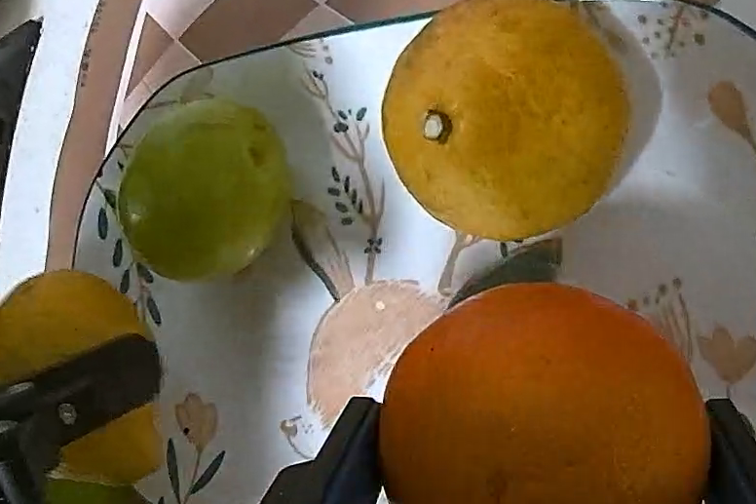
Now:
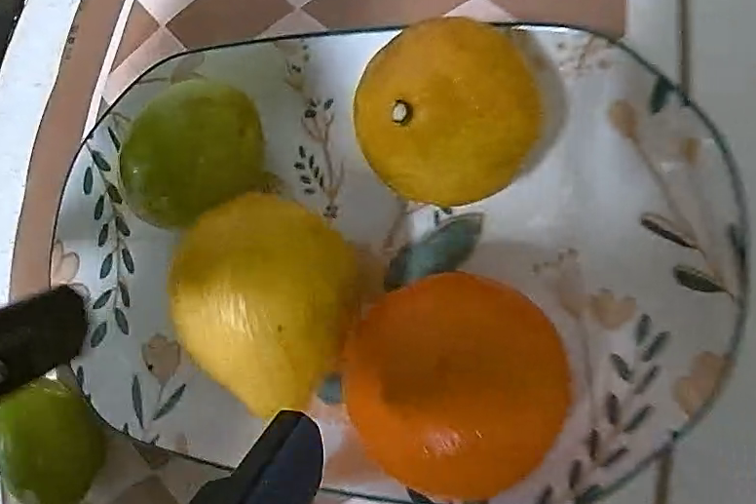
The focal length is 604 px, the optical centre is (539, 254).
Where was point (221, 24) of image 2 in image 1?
[238, 31]
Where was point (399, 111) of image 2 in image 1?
[434, 125]
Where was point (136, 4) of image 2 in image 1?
[148, 19]
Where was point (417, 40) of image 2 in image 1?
[454, 25]
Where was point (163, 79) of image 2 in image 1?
[172, 101]
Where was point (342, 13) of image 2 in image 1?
[373, 3]
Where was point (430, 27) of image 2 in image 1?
[469, 8]
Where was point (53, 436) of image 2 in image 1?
out of view
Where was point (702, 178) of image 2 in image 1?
out of view
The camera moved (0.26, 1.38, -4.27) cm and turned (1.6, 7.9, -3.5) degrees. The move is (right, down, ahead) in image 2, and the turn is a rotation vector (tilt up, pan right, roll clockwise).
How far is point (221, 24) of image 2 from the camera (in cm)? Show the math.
Same point in image 1: (238, 31)
Lens distortion: too large to triangulate
Estimated depth ~ 24.1 cm
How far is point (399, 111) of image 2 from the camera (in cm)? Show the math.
Same point in image 1: (434, 125)
Lens distortion: small
Corrected for the turn = (434, 125) rotated by (-1.6, -7.9, 3.5) degrees = (354, 130)
Disparity in x = 354 - 399 = -45 px
Pixels from centre = 354 - 539 = -185 px
Depth = (focal length * move right - pixels from centre * move ahead) / disparity = (604 * 0.26 - (-185) * (-4.27)) / (-45) = (157.04 - 789.95) / (-45) = -632.91 / (-45) = 14.1 cm
